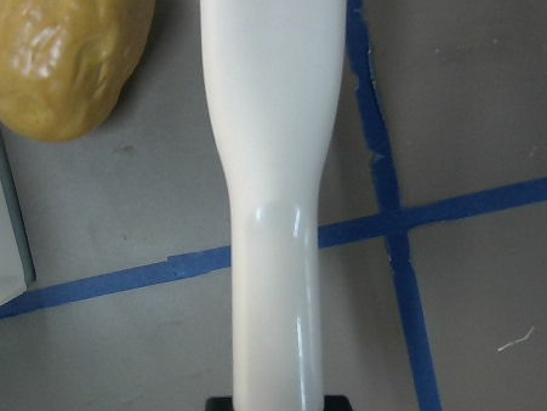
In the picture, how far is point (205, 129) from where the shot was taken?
24.7 centimetres

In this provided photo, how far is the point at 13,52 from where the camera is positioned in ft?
0.64

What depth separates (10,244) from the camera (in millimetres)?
256

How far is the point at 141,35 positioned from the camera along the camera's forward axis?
219 mm

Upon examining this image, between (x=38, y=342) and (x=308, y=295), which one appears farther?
(x=38, y=342)

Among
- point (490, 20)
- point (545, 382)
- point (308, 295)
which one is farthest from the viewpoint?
point (545, 382)

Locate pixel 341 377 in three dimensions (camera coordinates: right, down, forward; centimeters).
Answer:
(3.1, 8.0, 26.1)

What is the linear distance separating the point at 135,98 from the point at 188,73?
2.6 centimetres

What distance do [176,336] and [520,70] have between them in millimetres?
189

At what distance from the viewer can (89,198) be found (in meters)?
0.25

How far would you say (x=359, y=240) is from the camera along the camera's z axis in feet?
0.83

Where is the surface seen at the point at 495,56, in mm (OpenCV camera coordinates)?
(91, -61, 240)

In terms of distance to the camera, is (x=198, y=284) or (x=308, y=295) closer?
(x=308, y=295)

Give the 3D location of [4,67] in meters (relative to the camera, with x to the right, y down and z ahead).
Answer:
(-0.095, -0.049, 0.196)

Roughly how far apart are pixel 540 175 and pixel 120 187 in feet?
0.59

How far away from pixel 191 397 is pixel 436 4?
20.5 cm

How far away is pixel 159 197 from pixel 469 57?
0.14m

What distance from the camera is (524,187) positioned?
0.811 feet

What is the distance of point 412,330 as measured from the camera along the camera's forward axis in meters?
0.26

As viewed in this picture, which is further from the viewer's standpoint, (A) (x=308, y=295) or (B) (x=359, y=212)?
(B) (x=359, y=212)

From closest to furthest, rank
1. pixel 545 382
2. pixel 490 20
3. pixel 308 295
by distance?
pixel 308 295 → pixel 490 20 → pixel 545 382

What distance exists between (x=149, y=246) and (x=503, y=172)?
158 mm

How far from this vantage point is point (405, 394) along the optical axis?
262mm
